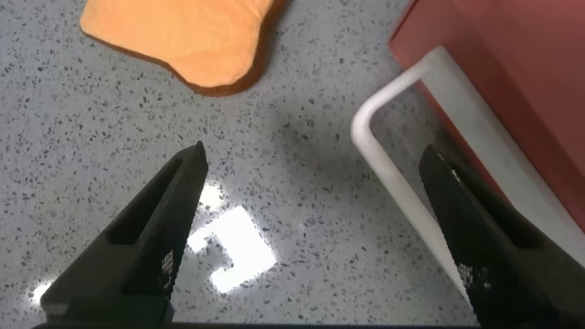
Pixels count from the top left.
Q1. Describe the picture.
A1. A gripper's two black fingers are over a speckled grey surface, with a bread-shaped object and a red object with a white handle nearby.

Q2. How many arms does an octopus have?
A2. An octopus has eight arms.

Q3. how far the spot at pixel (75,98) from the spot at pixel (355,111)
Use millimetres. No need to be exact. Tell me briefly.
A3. Close to 194 millimetres.

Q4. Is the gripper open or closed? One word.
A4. Open

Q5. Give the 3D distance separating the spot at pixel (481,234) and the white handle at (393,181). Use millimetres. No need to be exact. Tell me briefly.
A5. Approximately 65 millimetres.

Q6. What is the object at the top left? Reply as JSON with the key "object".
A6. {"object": "bread-slice-shaped object"}

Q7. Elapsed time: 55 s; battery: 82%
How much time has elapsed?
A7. The elapsed time is 55 s.

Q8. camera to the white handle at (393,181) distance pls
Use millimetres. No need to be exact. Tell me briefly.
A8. The depth is 147 millimetres.

